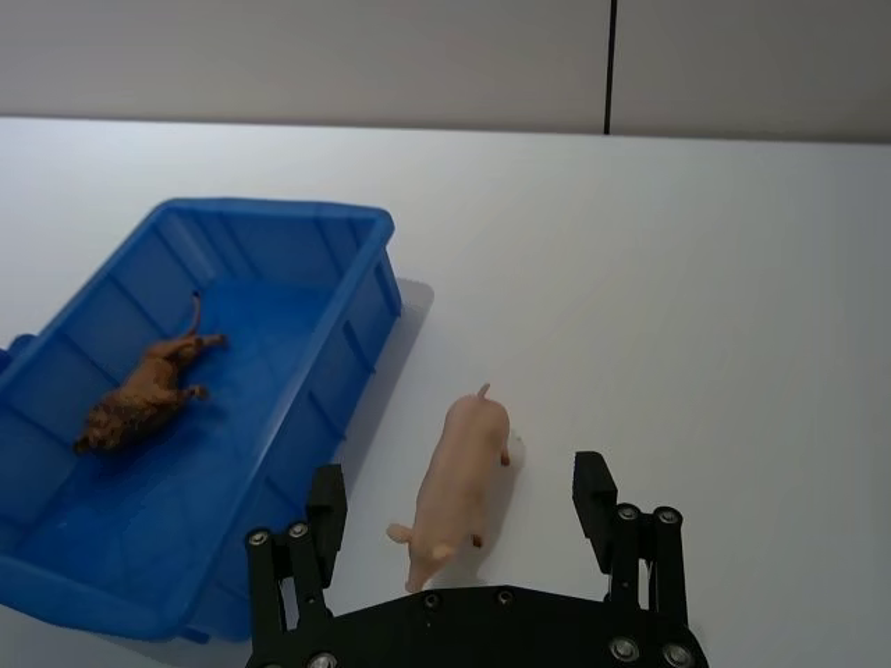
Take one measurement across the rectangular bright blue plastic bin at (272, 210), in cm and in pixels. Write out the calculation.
Real size ~ 25.0 cm
Opposite edges: (69, 628), (265, 201)
Size in pixels = sqrt((265 - 69)**2 + (628 - 201)**2) = 470 px
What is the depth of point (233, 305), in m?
0.40
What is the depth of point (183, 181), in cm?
54.0
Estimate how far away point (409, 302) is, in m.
0.38
